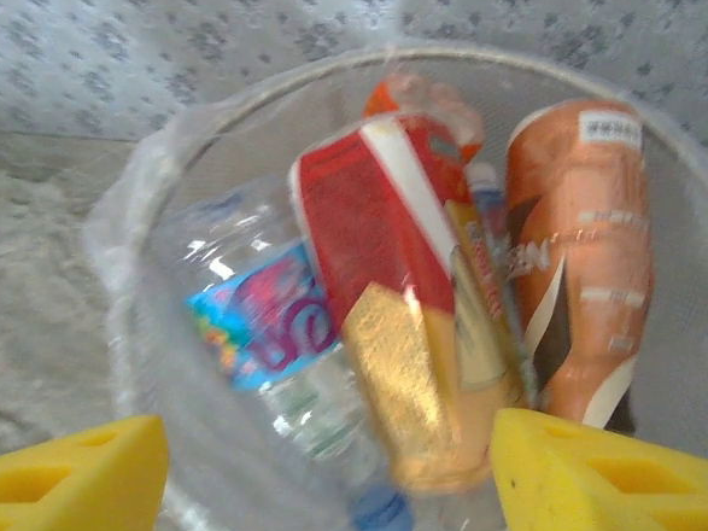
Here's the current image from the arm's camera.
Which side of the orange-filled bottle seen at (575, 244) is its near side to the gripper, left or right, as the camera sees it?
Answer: Left
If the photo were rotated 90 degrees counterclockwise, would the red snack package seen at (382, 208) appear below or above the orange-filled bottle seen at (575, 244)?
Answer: Below
